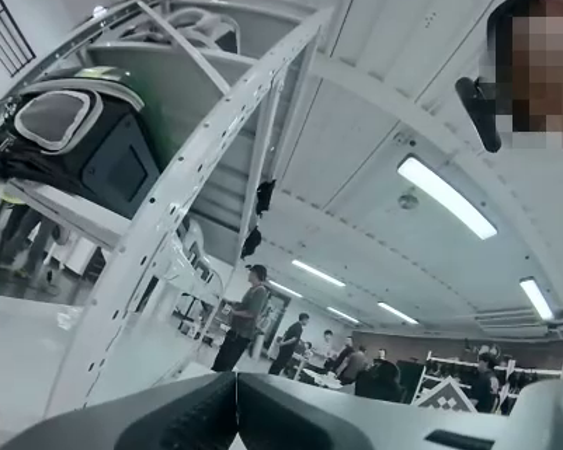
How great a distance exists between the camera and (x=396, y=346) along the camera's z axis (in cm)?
439.0

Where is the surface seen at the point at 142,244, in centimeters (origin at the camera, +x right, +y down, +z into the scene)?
(-13.1, 1.5, 17.4)

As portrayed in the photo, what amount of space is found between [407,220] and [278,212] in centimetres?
187.4

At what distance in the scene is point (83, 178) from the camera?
23.0 cm

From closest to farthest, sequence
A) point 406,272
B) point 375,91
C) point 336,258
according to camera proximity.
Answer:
1. point 375,91
2. point 406,272
3. point 336,258

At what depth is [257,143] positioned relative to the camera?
1.873ft

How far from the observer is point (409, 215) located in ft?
8.385

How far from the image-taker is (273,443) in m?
0.061

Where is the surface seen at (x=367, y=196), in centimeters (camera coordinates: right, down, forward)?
(103.8, -35.6, 262.7)

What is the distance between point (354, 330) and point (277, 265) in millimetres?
2454

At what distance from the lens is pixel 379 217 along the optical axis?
2.833m

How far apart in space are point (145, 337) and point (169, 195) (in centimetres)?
117.6

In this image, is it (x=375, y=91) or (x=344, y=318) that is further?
(x=344, y=318)

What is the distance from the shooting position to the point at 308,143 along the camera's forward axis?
2307 millimetres

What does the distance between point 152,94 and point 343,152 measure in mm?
2152

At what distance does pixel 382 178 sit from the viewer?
230.6 centimetres

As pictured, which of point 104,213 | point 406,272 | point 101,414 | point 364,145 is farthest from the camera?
point 406,272

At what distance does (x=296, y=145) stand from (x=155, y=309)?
226.6cm

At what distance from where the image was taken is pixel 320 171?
258.1 centimetres

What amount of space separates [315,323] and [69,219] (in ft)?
16.167

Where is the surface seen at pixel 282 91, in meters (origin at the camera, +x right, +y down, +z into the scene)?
(0.024, -0.550, 0.847)

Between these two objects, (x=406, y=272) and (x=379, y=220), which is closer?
(x=379, y=220)
